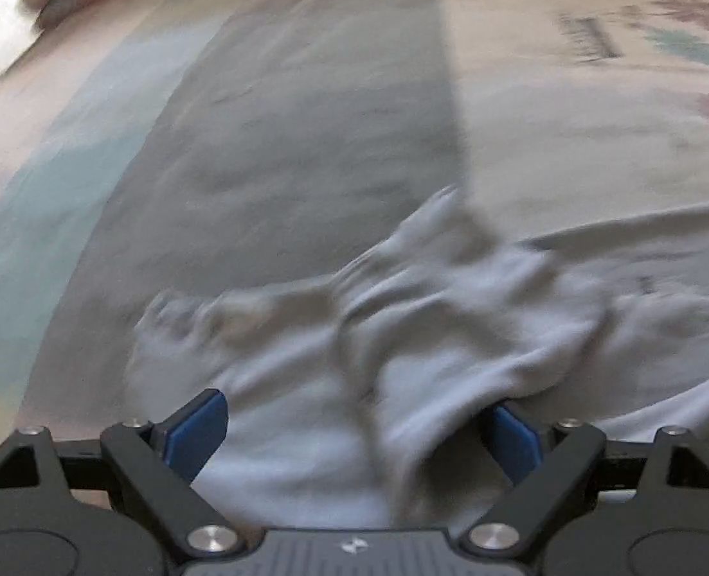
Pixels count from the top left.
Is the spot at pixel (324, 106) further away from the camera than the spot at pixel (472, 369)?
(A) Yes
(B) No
A
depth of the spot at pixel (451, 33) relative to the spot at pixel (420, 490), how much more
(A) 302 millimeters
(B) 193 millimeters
B
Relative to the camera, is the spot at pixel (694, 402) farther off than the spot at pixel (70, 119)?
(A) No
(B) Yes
A
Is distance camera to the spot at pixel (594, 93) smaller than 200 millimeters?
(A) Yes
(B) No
B
